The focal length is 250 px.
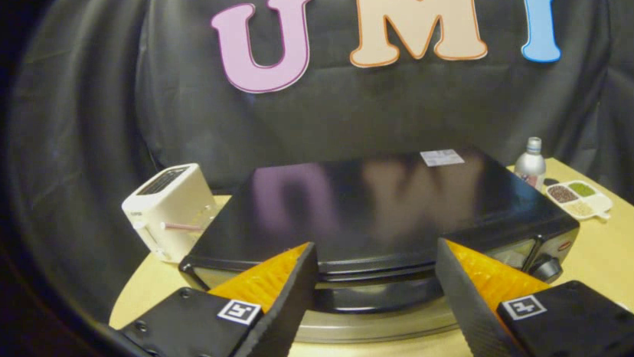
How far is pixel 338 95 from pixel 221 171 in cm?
44.4

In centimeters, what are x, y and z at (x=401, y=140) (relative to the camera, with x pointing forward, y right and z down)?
(60.8, 21.5, -11.1)

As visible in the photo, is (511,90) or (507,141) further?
(507,141)

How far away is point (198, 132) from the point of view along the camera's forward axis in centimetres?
70.1

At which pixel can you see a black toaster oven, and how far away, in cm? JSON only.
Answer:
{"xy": [377, 211], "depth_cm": 20.2}

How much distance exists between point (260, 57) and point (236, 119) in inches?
8.03

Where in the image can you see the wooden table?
[620,265]

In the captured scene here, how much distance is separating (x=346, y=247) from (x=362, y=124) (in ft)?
1.621

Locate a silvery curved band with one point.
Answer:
(377, 324)

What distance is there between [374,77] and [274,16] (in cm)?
32.1

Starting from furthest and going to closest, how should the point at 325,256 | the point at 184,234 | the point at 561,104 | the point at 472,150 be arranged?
1. the point at 561,104
2. the point at 184,234
3. the point at 472,150
4. the point at 325,256

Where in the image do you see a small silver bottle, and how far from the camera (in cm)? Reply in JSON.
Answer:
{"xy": [531, 161], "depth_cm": 30.8}

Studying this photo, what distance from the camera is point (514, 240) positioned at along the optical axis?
5.02 inches

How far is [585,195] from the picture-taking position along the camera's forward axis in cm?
30.9

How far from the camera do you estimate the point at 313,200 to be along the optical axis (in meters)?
0.239

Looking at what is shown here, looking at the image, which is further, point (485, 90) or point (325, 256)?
point (485, 90)

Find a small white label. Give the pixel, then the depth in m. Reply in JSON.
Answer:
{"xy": [442, 156], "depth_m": 0.280}

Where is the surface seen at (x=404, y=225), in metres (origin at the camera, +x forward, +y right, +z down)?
(0.177, 0.064, 0.042)

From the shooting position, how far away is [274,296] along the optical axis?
94 millimetres

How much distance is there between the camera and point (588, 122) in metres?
0.452

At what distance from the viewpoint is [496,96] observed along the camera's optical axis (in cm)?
50.1

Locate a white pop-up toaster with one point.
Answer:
[165,207]

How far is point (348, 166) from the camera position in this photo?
303 mm
